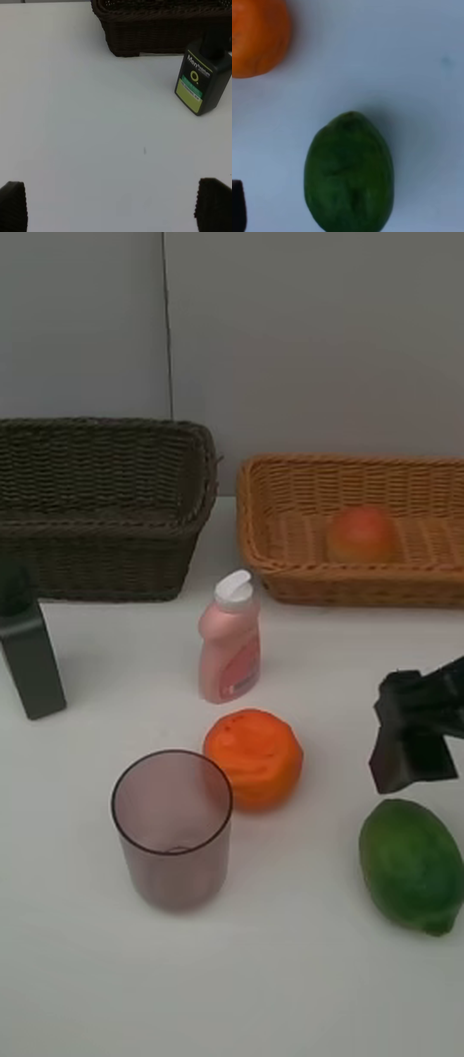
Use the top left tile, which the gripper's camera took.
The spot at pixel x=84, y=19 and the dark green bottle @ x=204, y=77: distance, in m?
0.308

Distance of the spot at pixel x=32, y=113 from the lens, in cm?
43.9

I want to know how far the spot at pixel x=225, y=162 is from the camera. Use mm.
395

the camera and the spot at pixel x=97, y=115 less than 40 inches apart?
Yes

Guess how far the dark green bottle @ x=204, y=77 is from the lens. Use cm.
38.5

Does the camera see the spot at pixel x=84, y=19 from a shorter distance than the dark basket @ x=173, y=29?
No

